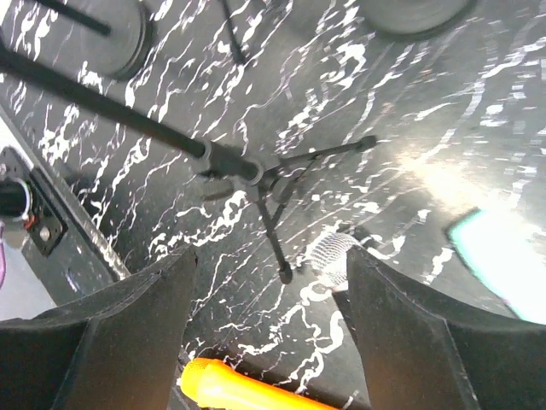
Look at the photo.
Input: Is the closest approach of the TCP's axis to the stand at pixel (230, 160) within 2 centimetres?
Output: no
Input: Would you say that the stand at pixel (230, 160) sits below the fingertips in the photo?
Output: no
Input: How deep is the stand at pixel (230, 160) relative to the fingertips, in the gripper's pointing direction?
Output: 8.7 centimetres
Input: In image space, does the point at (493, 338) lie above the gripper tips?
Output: no
